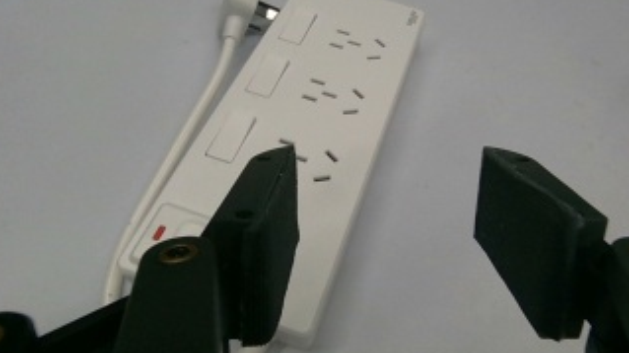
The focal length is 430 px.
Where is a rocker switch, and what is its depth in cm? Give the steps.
Location: (231, 137)
Edges: (217, 159), (245, 113)
Apparent size = √((245 − 217)² + (159 − 113)²) = 54 px
Physical size ≈ 2.8 cm
Distance from the camera = focal length × physical size ÷ apparent size = 430 × 2.8 ÷ 54 = 22.3 cm
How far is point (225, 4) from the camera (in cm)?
26.2
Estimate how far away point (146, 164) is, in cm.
22.7
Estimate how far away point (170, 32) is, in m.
0.28
